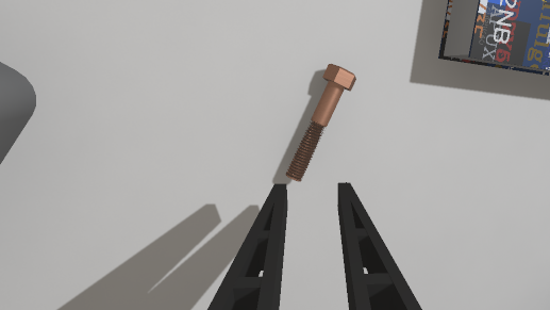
- up or down in the cam view to aim at the bolt near (320, 117)
- up
- Hey, is the hand aimed at point (326, 186) to within about 0.9 centimetres? Yes or no?
- no
- What is point (306, 87)'s position relative to the fingertips, in the tool frame? Round it. Don't use digits.
- left: zero centimetres, up: two centimetres, forward: five centimetres
- What depth does the camera see the bolt near (320, 117) at? Round it. Don't use digits.
- fifteen centimetres
- I want to know the distance between the gripper fingertips and point (23, 29). Round it. Don't use digits.
- twelve centimetres
- How much more forward travel do the fingers need to be level with point (326, 186)? Round it. Don't use digits.
- four centimetres
